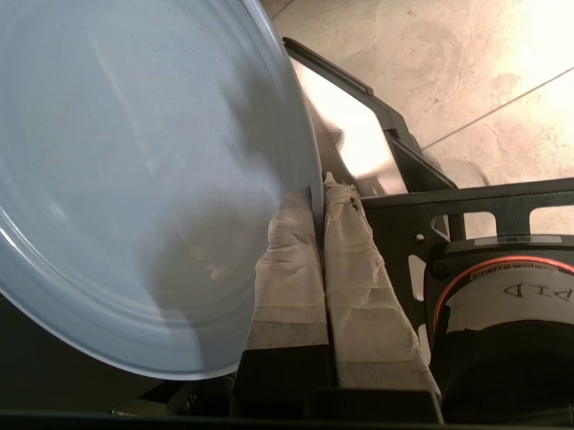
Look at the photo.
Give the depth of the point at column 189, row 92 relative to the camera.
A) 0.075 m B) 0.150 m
B) 0.150 m
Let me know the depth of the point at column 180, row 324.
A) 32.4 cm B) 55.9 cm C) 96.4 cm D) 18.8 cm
D) 18.8 cm
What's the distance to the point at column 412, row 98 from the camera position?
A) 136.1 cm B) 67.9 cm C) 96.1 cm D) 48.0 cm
B) 67.9 cm
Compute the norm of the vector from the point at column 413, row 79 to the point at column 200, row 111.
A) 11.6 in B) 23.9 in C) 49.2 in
B) 23.9 in
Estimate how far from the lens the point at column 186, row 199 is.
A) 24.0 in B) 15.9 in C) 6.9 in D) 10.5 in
C) 6.9 in
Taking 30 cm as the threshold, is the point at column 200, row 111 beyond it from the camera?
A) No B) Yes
A) No
